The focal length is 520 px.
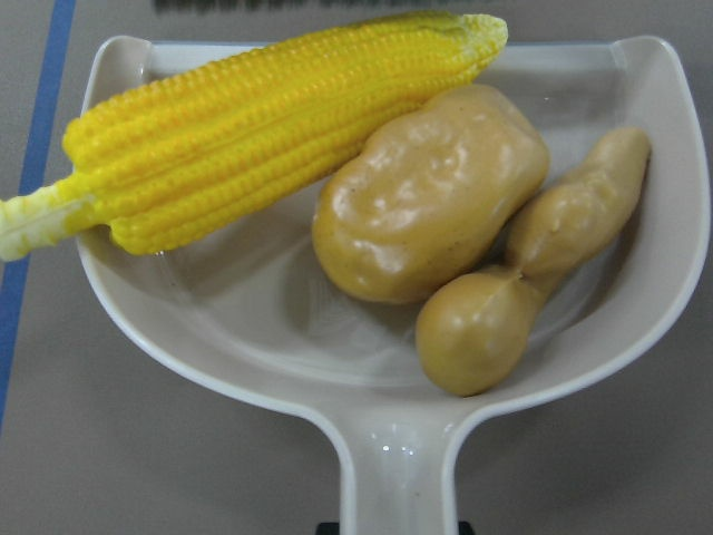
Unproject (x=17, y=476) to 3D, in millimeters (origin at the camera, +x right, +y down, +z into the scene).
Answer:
(-132, 80, 200)

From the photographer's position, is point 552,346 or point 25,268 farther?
point 25,268

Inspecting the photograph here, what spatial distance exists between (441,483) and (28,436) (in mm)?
164

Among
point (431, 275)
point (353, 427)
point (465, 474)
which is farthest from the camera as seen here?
point (465, 474)

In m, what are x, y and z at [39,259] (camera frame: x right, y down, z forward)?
(-0.134, -0.005, 0.219)

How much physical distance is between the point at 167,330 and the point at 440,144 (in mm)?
115

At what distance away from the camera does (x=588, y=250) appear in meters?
0.184

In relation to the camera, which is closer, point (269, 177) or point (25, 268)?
point (269, 177)

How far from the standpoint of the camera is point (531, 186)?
0.180 metres

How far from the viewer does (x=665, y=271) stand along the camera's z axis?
178mm

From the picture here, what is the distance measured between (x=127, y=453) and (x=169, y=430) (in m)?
0.018

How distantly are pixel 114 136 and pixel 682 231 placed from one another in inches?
7.61

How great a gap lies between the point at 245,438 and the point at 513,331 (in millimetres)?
111

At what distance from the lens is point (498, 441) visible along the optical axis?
7.98 inches

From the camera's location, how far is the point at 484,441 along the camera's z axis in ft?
0.665

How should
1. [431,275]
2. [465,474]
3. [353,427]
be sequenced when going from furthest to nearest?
[465,474] → [431,275] → [353,427]

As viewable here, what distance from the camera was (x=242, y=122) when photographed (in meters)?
0.173

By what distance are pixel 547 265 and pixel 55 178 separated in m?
0.208

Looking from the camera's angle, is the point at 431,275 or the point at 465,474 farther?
the point at 465,474

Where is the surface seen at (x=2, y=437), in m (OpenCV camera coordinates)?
(-0.140, 0.066, 0.203)

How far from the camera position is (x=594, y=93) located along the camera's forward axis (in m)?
0.229

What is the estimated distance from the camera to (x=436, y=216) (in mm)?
170

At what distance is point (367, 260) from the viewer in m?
0.176
